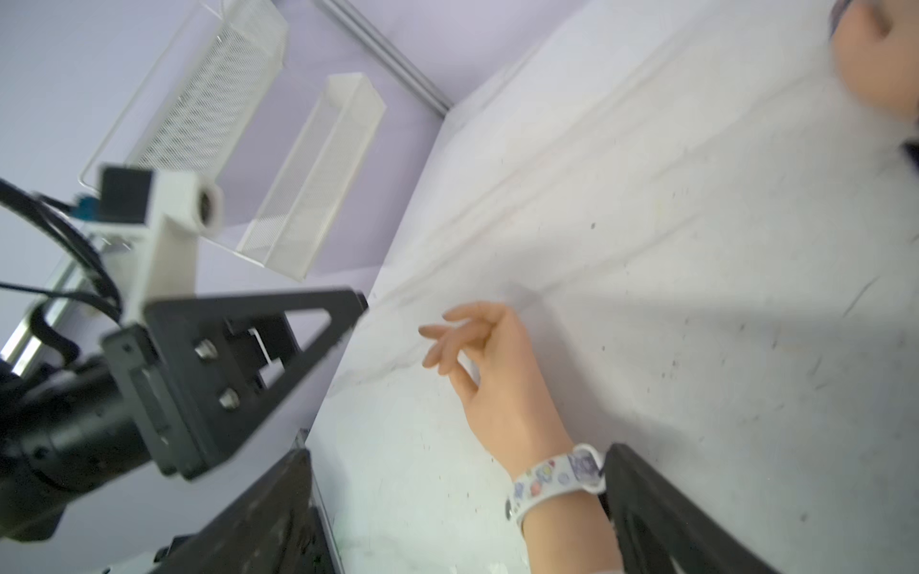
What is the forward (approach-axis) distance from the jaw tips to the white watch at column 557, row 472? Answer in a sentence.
Along the gripper's pointing direction, the white watch at column 557, row 472 lies ahead of the fingertips by 1.8 in.
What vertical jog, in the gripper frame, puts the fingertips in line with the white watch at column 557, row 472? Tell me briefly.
The gripper should go 2.7 in down.
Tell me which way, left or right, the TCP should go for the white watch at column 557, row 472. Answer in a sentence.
To grasp the white watch at column 557, row 472, the jaws have to slide right.
